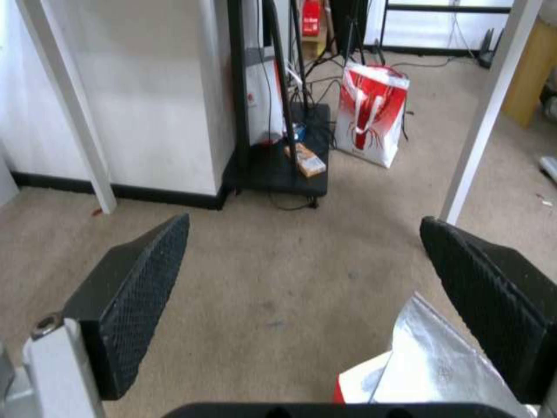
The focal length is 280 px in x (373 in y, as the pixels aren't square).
- estimated 3D distance, the spot at (90,317) to the spot at (449,133): 1.8m
- distance camera to the spot at (351,266): 0.9m
- camera range to the spot at (449,133): 1.5m
- depth reading for the spot at (148,122): 1.0m
